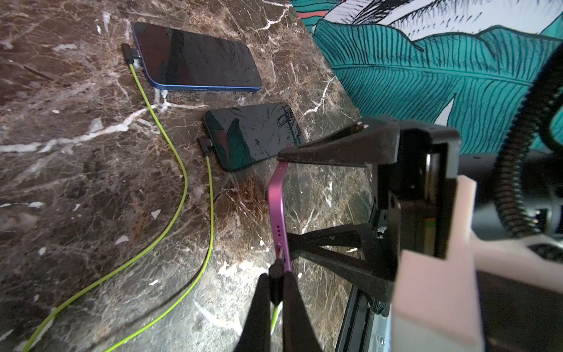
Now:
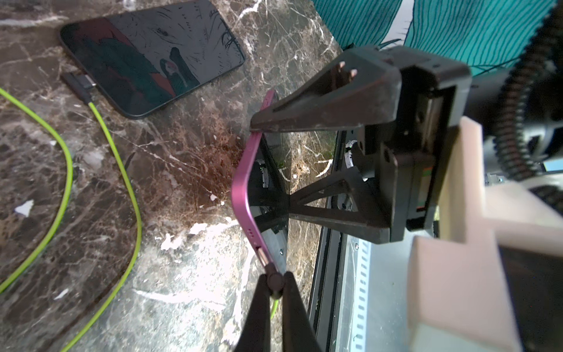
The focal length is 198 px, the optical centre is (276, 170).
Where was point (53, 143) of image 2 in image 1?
[181, 176]
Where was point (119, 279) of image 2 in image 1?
[187, 286]
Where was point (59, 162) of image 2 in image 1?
[180, 189]
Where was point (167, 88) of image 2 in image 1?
[249, 155]
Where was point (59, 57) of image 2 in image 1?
[198, 127]
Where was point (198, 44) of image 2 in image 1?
[275, 129]
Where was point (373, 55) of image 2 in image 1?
moved
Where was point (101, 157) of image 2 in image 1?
[202, 191]
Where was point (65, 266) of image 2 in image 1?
[161, 262]
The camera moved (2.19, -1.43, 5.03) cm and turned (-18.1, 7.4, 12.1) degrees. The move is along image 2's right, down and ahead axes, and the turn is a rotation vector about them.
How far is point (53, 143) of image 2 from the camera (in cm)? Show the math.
In image 1: (181, 176)
Lens distortion: small
Corrected for the turn = (181, 176) rotated by (18.1, -7.4, -12.1) degrees = (141, 136)
Shift in x = 141 - 53 = 88 px
Pixels from centre = 141 - 276 = -135 px
Depth = (focal length * move right - pixels from centre * move ahead) / shift = (198 * 2.19 - (-135) * 5.03) / 88 = (433.62 - (-679.05)) / 88 = 1112.67 / 88 = 12.6 cm
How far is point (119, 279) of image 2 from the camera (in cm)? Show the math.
In image 1: (187, 286)
Lens distortion: small, but non-square pixels can throw off triangulation
Depth ~ 13.2 cm
